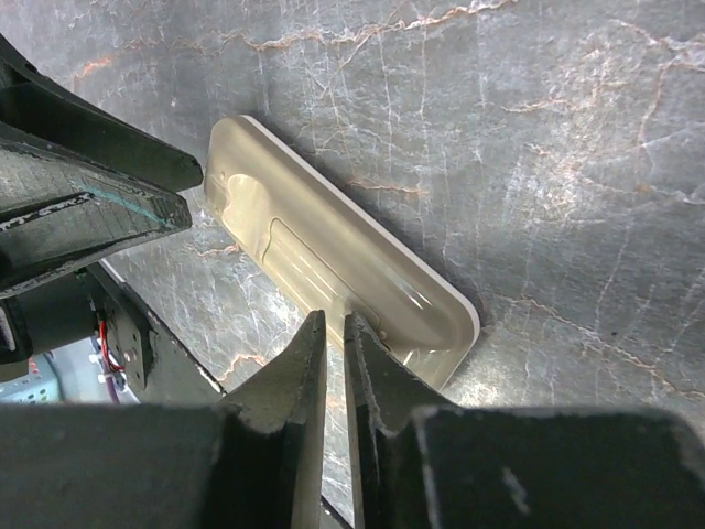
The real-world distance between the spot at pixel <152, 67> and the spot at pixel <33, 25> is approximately twenty-one centimetres.
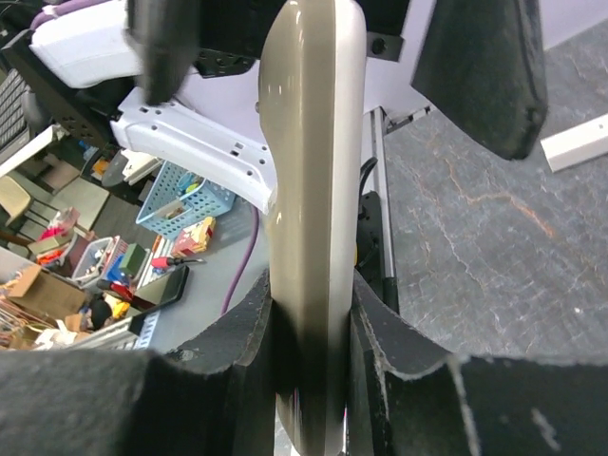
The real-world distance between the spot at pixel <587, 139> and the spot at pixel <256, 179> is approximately thirty-three centimetres.
